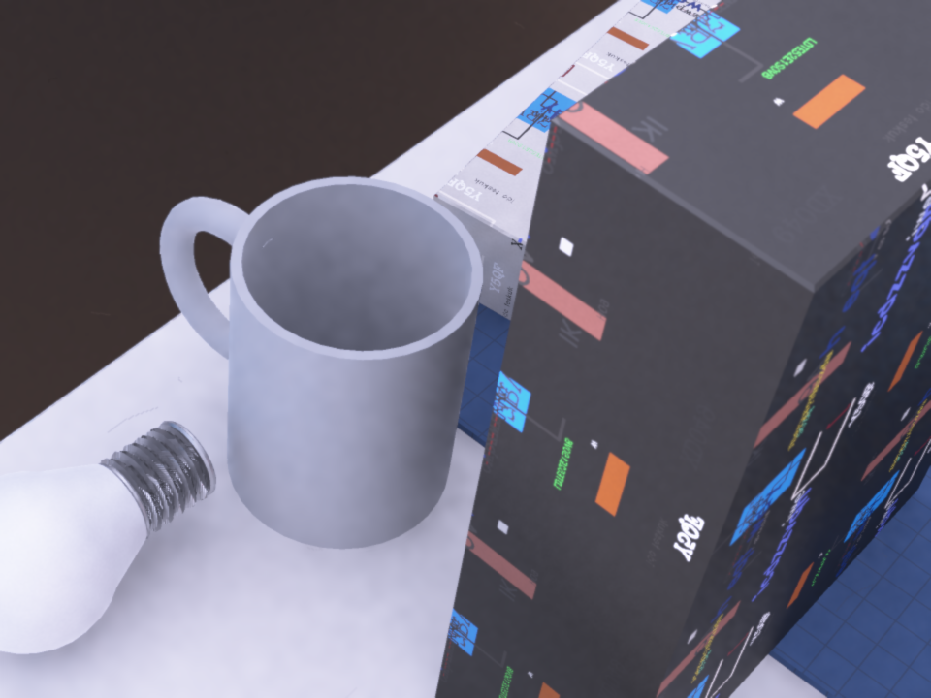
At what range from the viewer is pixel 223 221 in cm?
49.4

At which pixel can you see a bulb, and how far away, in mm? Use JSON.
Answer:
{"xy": [87, 532], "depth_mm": 458}

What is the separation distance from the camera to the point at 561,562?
15.78 inches

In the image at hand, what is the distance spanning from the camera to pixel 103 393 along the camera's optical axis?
54.4cm

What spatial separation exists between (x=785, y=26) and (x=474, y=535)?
0.15 m

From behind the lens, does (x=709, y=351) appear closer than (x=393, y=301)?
Yes

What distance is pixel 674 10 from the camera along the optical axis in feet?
2.11

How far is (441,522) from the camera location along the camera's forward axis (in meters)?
0.53

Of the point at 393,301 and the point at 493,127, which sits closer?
the point at 393,301

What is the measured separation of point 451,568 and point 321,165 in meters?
0.63

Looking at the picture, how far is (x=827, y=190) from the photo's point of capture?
0.32 m

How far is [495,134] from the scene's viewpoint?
0.65m

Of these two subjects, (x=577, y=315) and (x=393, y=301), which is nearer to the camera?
(x=577, y=315)

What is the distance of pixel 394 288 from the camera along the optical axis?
1.714ft

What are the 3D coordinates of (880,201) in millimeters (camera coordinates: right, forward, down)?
(76, 316, -27)

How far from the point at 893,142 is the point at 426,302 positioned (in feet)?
0.70

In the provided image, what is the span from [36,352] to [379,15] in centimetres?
29.7

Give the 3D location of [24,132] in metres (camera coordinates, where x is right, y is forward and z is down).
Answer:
(-0.220, 0.859, -0.108)
